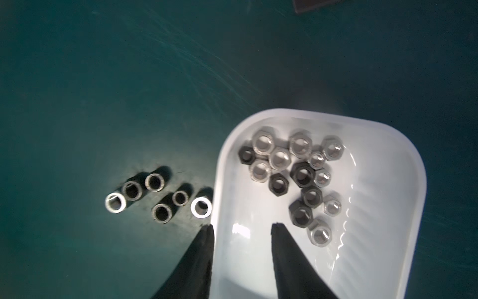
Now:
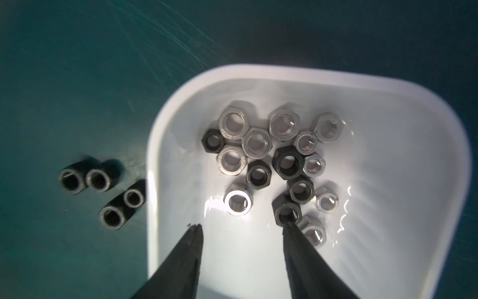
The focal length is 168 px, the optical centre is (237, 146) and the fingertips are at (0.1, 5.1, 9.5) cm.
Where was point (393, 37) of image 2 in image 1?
[377, 87]
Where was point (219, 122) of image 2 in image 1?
[253, 141]
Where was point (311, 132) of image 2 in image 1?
[320, 152]
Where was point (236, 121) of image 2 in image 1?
[263, 141]
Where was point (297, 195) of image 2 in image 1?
[309, 201]
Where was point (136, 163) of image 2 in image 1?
[183, 170]
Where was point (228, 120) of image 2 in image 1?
[259, 140]
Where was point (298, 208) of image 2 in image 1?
[310, 211]
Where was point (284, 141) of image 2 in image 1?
[300, 158]
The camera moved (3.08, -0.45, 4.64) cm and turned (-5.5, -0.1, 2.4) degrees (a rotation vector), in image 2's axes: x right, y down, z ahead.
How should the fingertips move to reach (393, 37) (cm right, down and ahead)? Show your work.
Match in image 1: (377, 87)
Lens distortion: small, but non-square pixels can throw off triangulation
Depth ≈ 13.0 cm
Right of the camera ≈ 12.1 cm
Down from the camera ≈ -7.8 cm
From the fingertips = (right, down, depth) - fingertips = (12.1, -7.8, 13.0) - (0.1, 5.1, 9.5) = (12.0, -12.9, 3.5) cm
Between the fingers? no
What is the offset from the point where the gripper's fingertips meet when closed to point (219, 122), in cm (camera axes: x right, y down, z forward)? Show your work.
Match in image 1: (253, 141)
Lens distortion: small
Corrected for the turn = (253, 141) rotated by (5.5, 0.1, -2.4) degrees = (253, 124)
Disparity in x = 253 - 219 = 34 px
Pixels from centre = 253 - 237 = 16 px
Depth = (focal length * move right - pixels from centre * move ahead) / disparity = (168 * 3.08 - 16 * 4.64) / 34 = (517.44 - 74.24) / 34 = 443.2 / 34 = 13.0 cm
Right of the camera ≈ -1.4 cm
Down from the camera ≈ -1.7 cm
From the fingertips = (right, down, depth) - fingertips = (-1.4, -1.7, 13.0) - (0.1, 5.1, 9.5) = (-1.5, -6.8, 3.5) cm
Between the fingers? no
